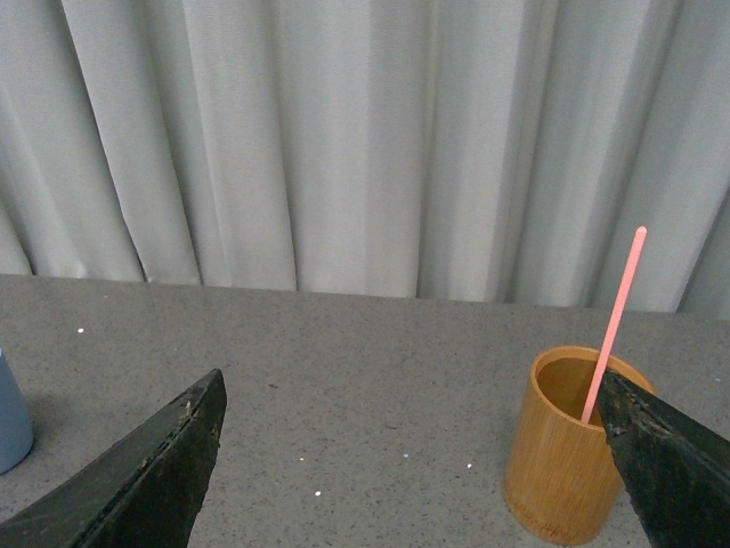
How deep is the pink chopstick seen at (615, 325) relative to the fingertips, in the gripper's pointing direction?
About 187 millimetres.
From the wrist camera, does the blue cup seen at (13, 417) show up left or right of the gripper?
Left.
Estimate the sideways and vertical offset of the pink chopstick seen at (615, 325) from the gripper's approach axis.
Right 170 millimetres and down 120 millimetres.
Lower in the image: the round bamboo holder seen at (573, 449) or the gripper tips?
The round bamboo holder seen at (573, 449).
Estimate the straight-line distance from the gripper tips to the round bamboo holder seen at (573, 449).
About 243 millimetres.
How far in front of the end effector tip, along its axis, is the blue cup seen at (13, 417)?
About 202 millimetres.
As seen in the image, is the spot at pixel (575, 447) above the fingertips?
No.
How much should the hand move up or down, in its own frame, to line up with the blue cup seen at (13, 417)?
Down 230 millimetres.
